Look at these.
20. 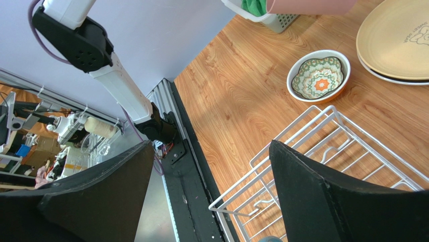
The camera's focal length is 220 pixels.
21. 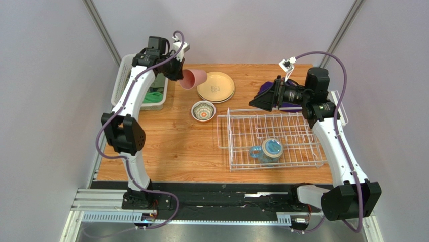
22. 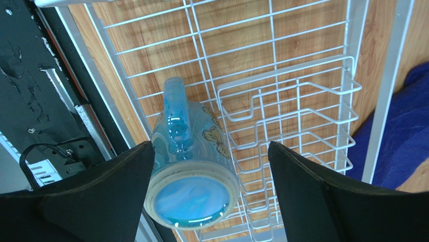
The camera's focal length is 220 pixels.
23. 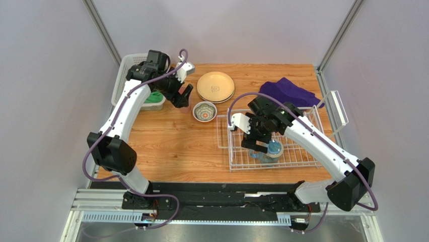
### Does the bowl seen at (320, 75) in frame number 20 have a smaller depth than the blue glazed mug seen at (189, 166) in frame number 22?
no

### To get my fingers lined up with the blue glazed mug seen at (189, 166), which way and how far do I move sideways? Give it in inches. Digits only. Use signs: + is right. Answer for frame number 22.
-0.7

